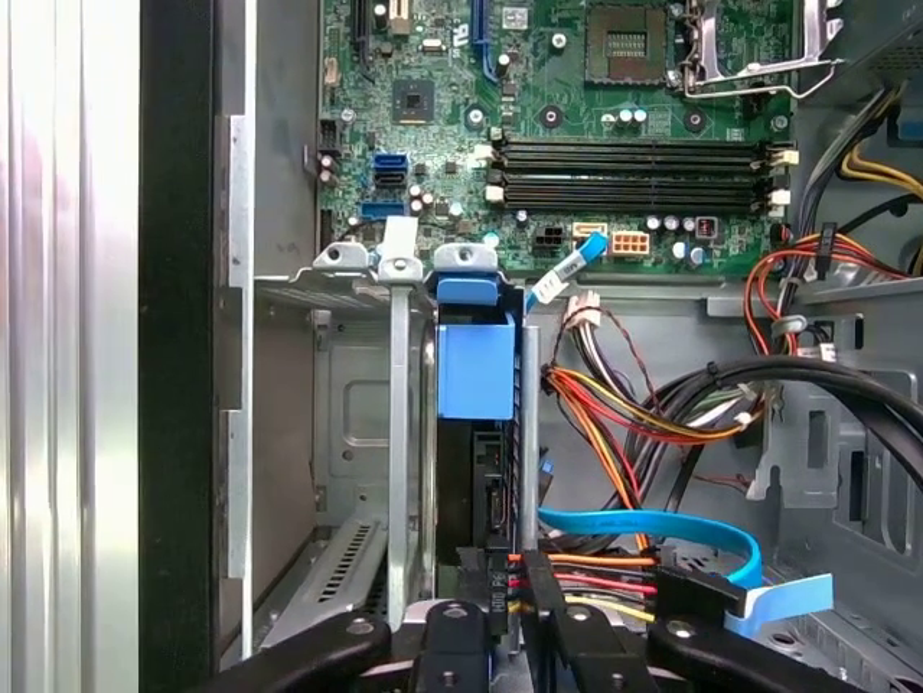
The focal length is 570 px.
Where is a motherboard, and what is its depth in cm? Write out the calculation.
Pixel: (530, 126)
Edges: (319, 135), (788, 139)
Size in pixels = sqrt((788 - 319)^2 + (139 - 135)^2) = 469 px
Actual size: about 24.2 cm
Distance = focal length * actual size / size in pixels = 570 * 24.2 / 469 = 29.4 cm
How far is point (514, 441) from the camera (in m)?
0.166
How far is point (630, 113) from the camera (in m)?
0.293
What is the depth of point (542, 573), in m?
0.132
